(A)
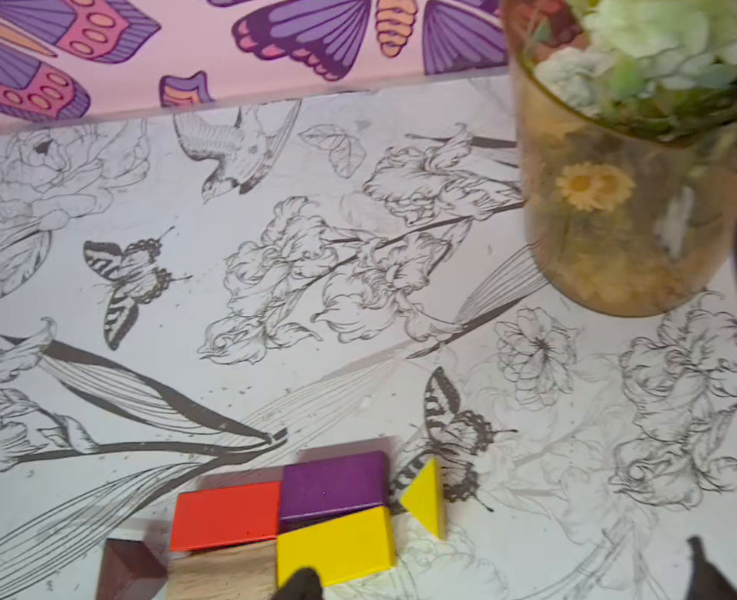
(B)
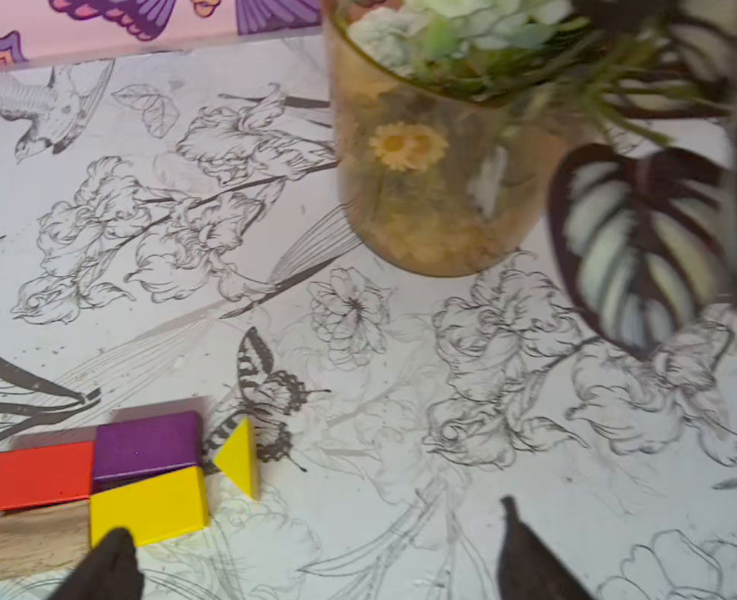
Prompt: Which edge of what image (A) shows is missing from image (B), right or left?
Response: left

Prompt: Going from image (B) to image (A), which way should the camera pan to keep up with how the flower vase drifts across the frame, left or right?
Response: right

